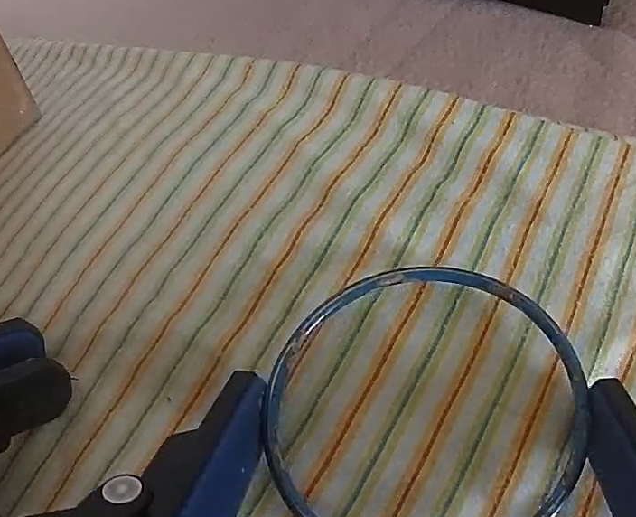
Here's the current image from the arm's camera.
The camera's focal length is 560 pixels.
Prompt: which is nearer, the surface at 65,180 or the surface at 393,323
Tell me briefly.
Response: I'd say the surface at 393,323.

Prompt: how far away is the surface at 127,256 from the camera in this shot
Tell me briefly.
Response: Somewhere near 16.3 centimetres.

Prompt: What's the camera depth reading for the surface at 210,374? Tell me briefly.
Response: Depth: 13.7 centimetres.

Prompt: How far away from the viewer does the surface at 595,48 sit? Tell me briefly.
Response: Approximately 18.9 centimetres.

